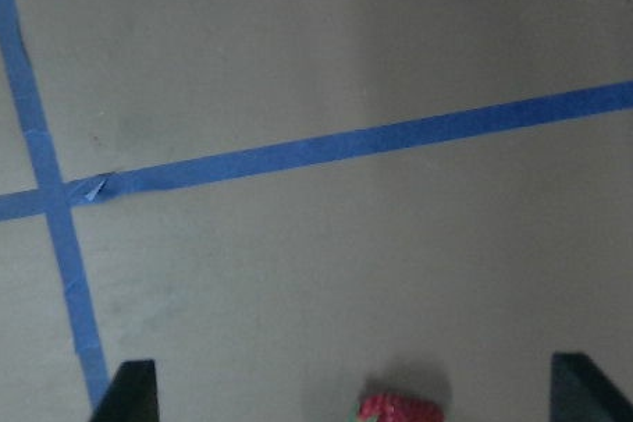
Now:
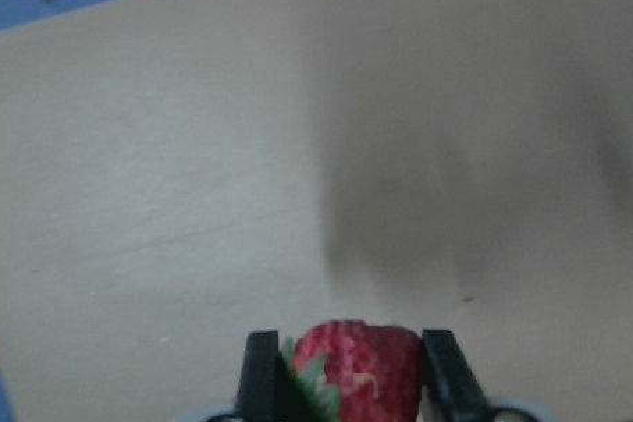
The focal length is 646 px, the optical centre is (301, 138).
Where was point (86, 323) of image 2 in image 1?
out of view
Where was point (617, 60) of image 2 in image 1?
out of view
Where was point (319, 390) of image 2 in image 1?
moved
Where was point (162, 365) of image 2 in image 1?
out of view
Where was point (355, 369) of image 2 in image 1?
moved
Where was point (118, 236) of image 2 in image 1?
out of view
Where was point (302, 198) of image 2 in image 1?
out of view
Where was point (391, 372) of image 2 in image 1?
moved
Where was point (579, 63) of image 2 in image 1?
out of view
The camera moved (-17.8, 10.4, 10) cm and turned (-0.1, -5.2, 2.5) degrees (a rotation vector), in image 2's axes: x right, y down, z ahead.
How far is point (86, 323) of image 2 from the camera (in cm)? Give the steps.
Same point in image 1: out of view, so can't triangulate
Depth by eye ≈ 19.7 cm
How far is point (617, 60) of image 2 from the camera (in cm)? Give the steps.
Same point in image 1: out of view, so can't triangulate
Depth by eye ≈ 16.5 cm
